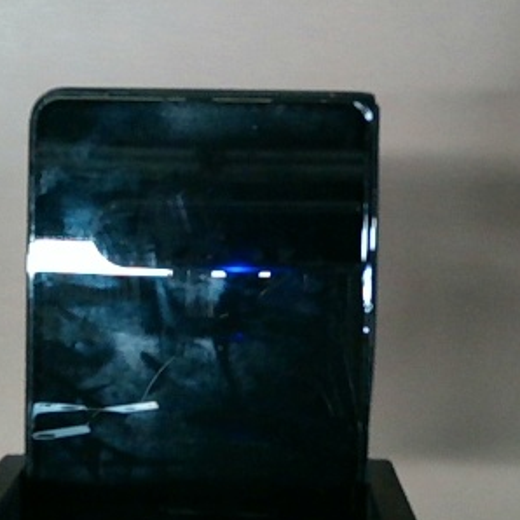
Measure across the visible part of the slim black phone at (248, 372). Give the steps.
Real span ~ 7.4 cm
Endpoints: (28, 369), (370, 375)
Span in the image = sqrt((370 - 28)**2 + (375 - 369)**2) = 342 px
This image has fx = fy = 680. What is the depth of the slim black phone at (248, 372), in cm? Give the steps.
Depth = focal length * real span / span in the image = 680 * 7.4 / 342 = 14.7 cm
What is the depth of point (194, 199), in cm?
14.4
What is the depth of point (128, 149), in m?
0.143
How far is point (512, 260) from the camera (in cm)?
36.9
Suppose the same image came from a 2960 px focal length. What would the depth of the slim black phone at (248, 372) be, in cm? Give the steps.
Depth = focal length * real span / span in the image = 2960 * 7.4 / 342 = 64.0 cm
